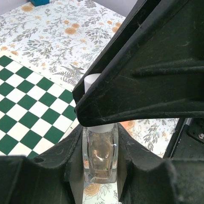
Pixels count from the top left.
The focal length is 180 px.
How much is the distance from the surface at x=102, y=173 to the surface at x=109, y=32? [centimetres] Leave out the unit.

67.6

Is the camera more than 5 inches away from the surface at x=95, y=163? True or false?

false

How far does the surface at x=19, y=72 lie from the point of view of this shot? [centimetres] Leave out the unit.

52.3

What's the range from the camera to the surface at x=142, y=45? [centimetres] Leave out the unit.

7.8

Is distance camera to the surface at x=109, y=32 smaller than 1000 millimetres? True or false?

true

